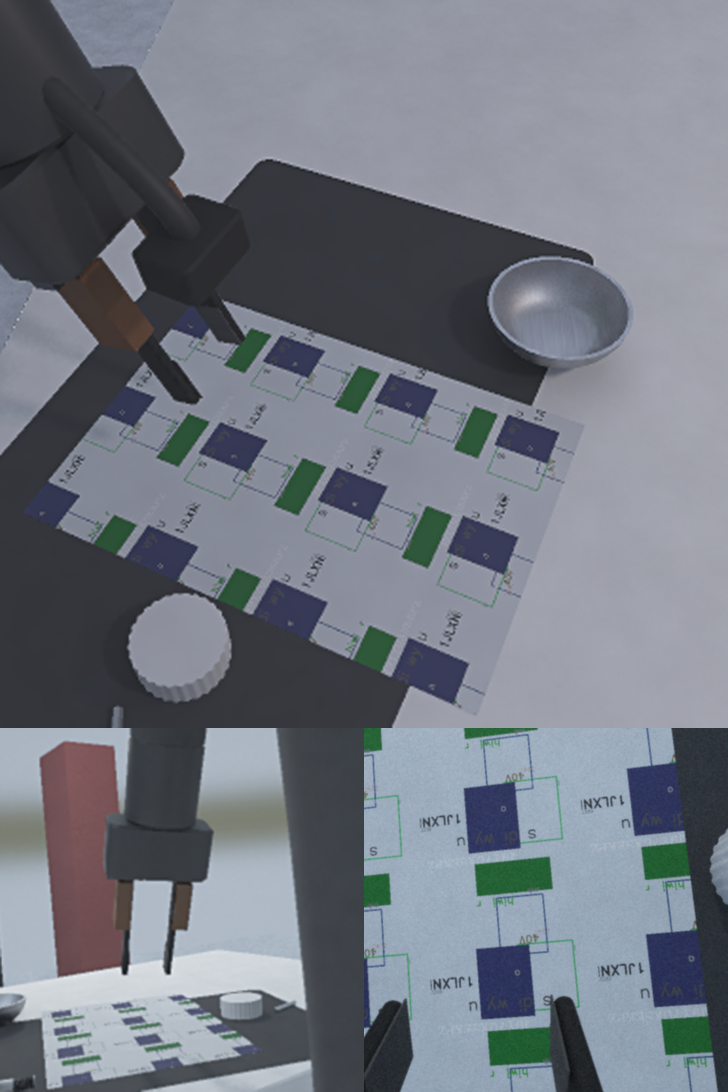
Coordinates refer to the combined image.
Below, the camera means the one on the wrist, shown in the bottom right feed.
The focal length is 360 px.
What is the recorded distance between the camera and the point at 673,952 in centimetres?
18.4

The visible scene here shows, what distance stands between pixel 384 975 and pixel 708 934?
0.544 feet

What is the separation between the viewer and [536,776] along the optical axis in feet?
0.63

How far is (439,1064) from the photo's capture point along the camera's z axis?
0.18 meters

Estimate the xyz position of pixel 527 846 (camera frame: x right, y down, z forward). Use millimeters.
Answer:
(-10, -33, 189)

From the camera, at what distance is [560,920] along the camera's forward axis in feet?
0.61

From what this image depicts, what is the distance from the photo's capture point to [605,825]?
0.622 feet

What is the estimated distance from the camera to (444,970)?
0.18m

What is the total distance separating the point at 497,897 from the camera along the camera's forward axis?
187mm

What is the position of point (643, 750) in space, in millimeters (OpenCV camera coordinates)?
(50, -83, 193)

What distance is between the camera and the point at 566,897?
18.6 cm

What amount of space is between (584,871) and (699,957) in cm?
7.0

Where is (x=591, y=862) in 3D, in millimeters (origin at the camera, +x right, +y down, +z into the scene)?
(23, -24, 188)

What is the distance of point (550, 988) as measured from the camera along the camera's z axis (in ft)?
0.60
